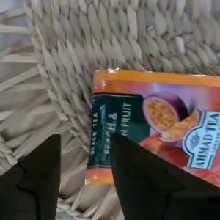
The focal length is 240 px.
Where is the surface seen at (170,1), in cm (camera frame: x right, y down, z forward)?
(2.5, -4.7, 10.7)

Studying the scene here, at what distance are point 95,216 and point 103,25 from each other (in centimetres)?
11.5

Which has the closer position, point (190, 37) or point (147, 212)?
point (147, 212)

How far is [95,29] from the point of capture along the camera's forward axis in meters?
0.108

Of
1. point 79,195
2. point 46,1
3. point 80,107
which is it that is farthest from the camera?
point 79,195

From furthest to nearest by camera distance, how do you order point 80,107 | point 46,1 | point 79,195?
point 79,195 → point 80,107 → point 46,1

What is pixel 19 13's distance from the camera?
0.101m

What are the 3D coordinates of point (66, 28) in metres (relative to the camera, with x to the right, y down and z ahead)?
(-0.020, -0.037, 0.106)

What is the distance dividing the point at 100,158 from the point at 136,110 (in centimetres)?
3.1

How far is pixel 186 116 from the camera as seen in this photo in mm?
120

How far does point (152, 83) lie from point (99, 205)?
0.274ft

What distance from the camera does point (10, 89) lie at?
11.4 centimetres

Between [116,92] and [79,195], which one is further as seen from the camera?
[79,195]

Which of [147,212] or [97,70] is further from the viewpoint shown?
[97,70]

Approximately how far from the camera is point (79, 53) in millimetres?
111

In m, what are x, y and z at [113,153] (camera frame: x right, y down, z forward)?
(0.001, 0.018, 0.102)

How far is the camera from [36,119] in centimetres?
12.2

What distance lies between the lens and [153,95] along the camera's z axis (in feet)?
0.380

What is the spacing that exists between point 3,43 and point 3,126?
0.045m

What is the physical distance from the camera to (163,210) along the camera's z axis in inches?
2.55

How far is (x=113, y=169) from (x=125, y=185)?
13 millimetres

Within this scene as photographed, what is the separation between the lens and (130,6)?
0.106 meters
